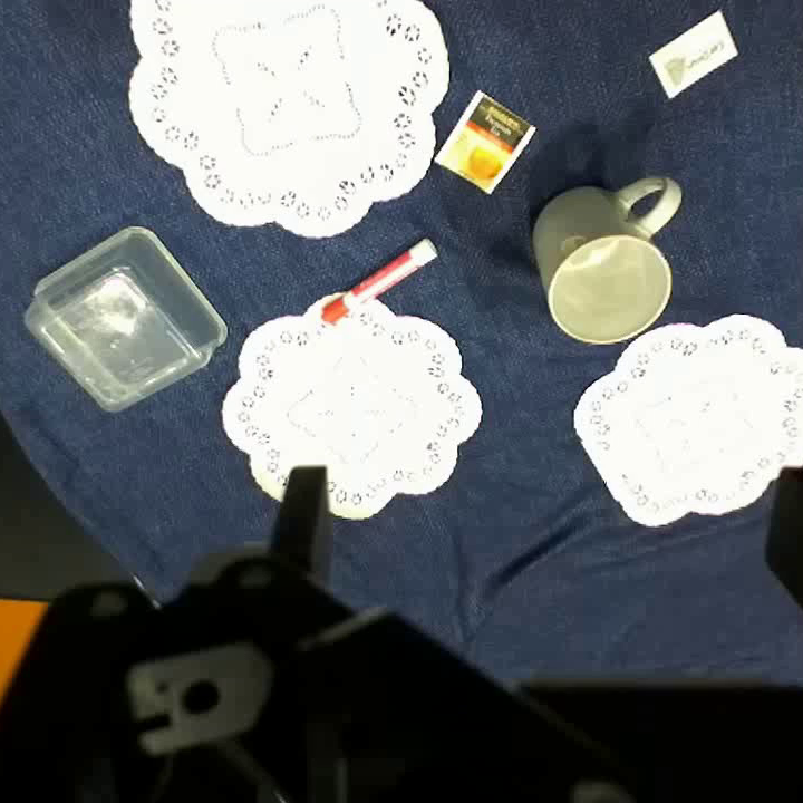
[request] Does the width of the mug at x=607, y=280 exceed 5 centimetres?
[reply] Yes.
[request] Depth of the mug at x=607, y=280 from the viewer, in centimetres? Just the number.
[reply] 61.9
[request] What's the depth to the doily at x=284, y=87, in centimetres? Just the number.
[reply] 63.3
